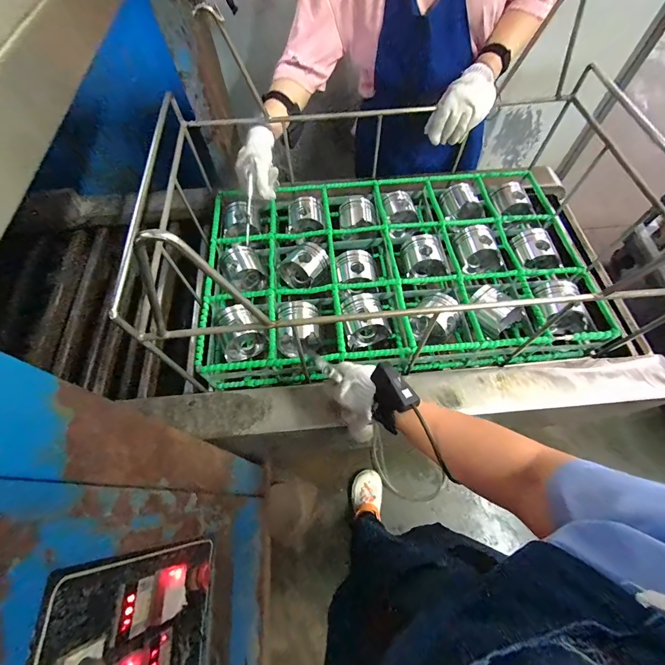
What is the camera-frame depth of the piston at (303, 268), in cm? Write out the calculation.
Edge pixels: (278, 266), (329, 265)
True span across the view ≈ 11.7 cm
Span in the image = sqrt((329 - 278)^2 + (266 - 265)^2) = 51 px
Focal length ≈ 320 px
Depth = focal length * true span / span in the image = 320 * 11.7 / 51 = 73.4 cm
